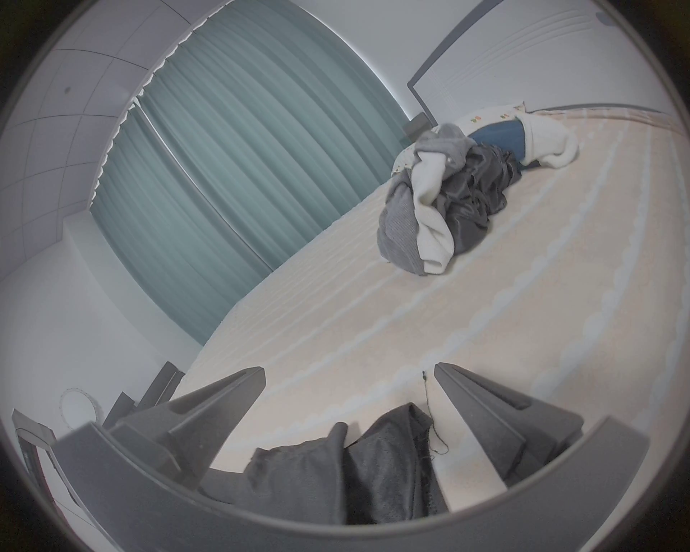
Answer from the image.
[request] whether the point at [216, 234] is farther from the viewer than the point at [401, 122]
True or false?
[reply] True.
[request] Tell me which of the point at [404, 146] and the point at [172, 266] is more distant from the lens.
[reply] I'd go with the point at [172, 266].
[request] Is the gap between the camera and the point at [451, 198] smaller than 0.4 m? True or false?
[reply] True.
